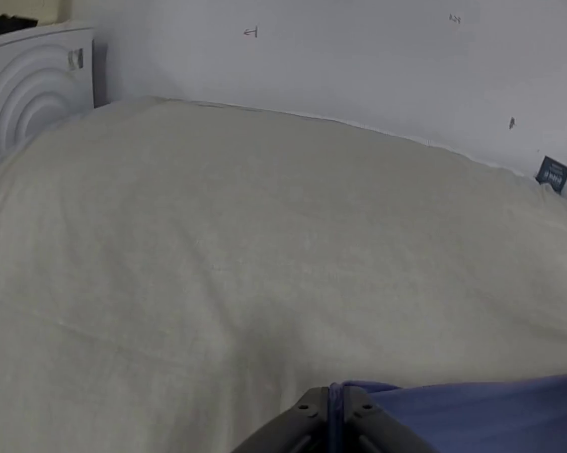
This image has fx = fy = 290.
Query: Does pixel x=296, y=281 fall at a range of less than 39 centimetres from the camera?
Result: yes
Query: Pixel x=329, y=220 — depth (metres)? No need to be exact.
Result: 0.35 metres.
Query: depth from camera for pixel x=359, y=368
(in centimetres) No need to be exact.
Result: I'd say 19 centimetres.
